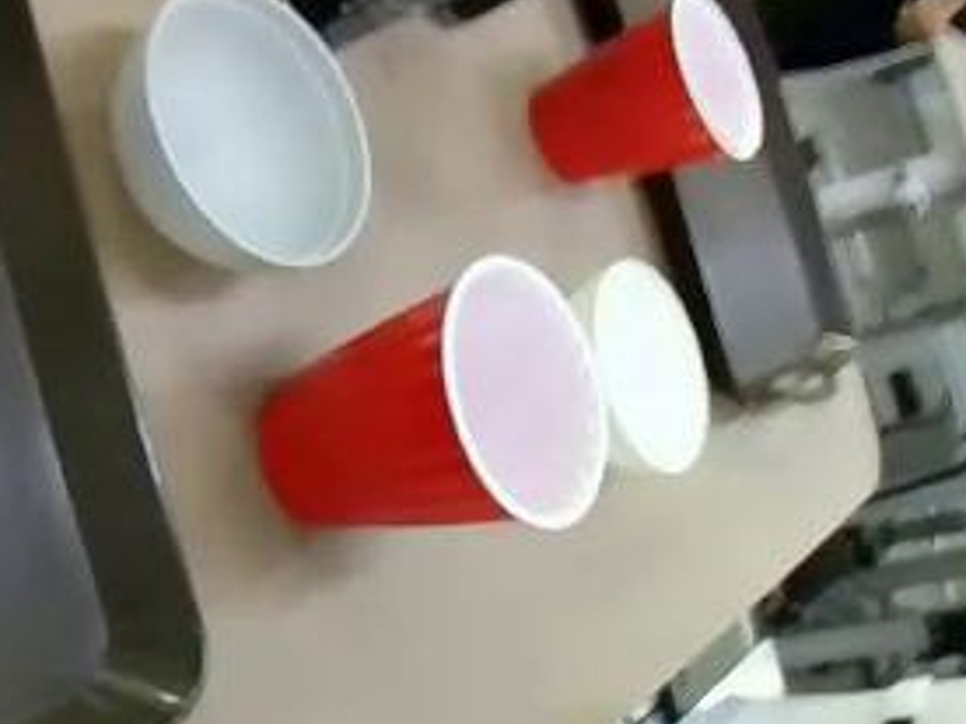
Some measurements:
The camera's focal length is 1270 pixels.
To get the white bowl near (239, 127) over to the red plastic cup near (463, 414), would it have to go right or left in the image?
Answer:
right
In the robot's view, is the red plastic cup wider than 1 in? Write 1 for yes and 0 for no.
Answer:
1
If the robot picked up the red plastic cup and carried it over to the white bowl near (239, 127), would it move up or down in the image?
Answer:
up
